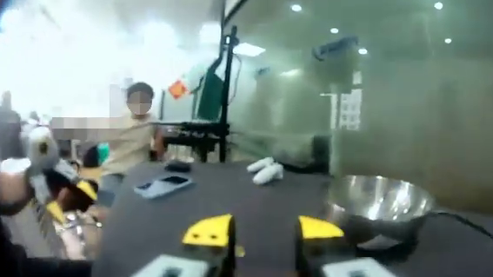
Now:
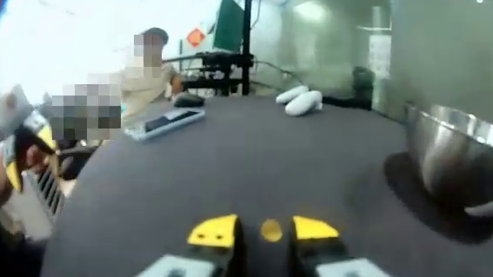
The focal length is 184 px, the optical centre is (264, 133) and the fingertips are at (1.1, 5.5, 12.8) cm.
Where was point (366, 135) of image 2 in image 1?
[312, 199]
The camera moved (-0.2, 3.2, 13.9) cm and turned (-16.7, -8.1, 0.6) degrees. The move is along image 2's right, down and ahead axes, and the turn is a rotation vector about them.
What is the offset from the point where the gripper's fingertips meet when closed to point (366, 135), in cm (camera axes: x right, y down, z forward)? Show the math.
Same point in image 1: (312, 199)
Lens distortion: too large to triangulate
Depth by eye ≈ 30.9 cm
Right of the camera ≈ 19.3 cm
Down from the camera ≈ 0.4 cm
From the fingertips = (right, down, depth) - fingertips = (19.3, 0.4, 30.9) - (1.1, 5.5, 12.8) = (18.2, -5.1, 18.1) cm
Between the fingers? no
